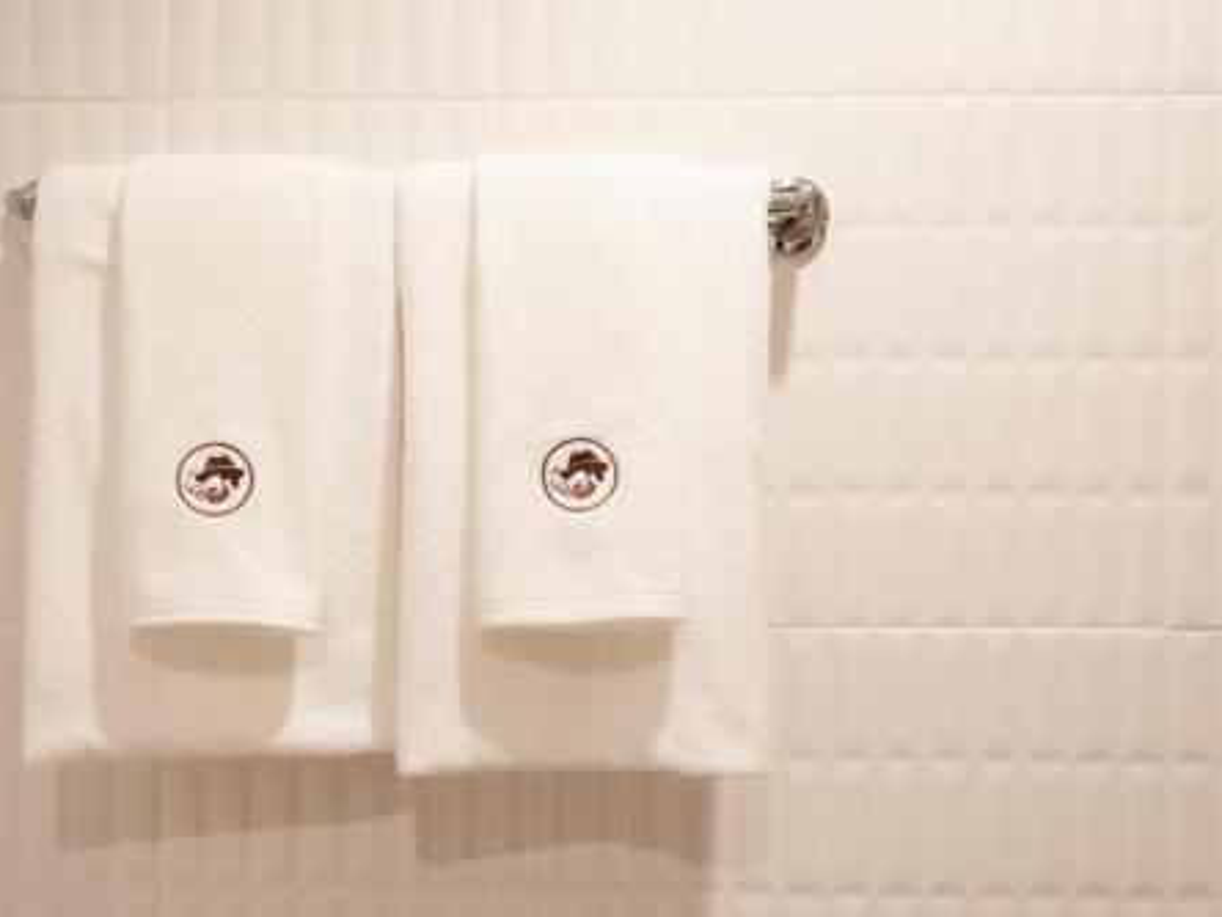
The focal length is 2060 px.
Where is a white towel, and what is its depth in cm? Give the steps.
Location: (590, 667)
Endpoints: (463, 166), (590, 766)
Span in pixels = sqrt((590 - 463)^2 + (766 - 166)^2) = 613 px
True span ≈ 57.0 cm
Depth = focal length * true span / span in pixels = 2060 * 57.0 / 613 = 191.5 cm
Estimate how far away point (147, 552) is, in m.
1.880
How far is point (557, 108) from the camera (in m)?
2.083
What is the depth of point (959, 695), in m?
2.072
